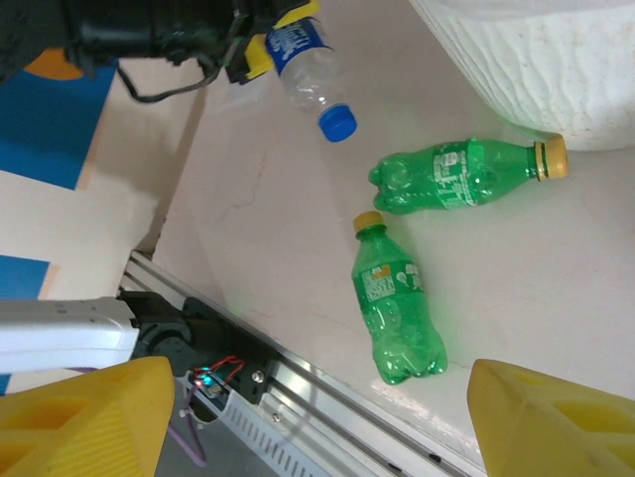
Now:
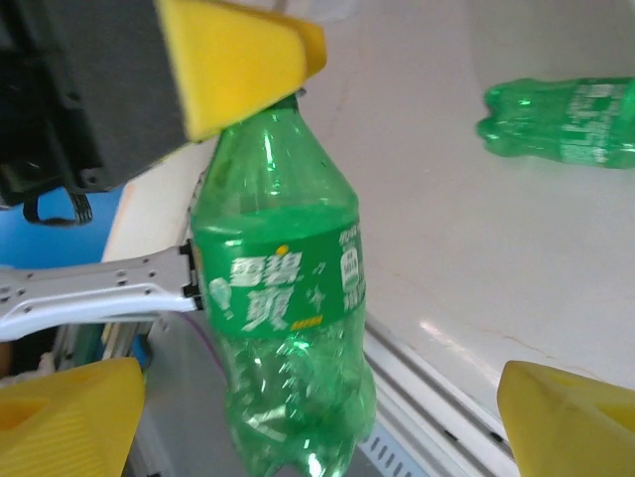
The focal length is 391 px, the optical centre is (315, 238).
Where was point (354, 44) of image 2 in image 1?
[268, 121]
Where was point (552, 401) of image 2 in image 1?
on the gripper
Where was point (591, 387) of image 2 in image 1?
on the gripper
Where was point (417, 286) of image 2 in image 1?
[344, 325]
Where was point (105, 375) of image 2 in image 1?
on the gripper
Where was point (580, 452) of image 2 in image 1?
on the gripper
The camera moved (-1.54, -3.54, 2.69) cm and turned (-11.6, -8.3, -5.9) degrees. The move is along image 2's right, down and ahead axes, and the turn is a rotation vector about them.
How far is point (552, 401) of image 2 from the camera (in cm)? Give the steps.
In image 1: it moves with the camera, so can't triangulate
Depth ≈ 7.4 cm
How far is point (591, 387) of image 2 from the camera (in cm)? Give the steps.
In image 1: it moves with the camera, so can't triangulate
Depth ≈ 7.6 cm
